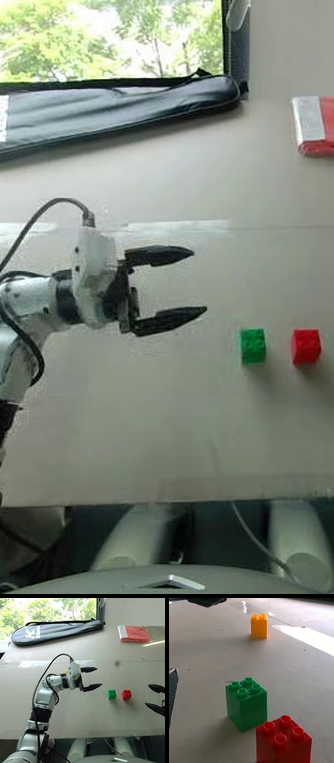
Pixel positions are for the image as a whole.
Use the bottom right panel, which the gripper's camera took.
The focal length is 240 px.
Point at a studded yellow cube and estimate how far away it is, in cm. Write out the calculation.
Position in the image: (259, 624)
Edges: (259, 614), (259, 639)
Size in the image = 639 - 614 = 25 px
Real size ~ 4.6 cm
Distance from the camera = focal length * real size / size in the image = 240 * 4.6 / 25 = 44.2 cm
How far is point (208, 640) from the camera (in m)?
0.454
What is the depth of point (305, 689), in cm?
29.2
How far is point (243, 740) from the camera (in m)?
0.224
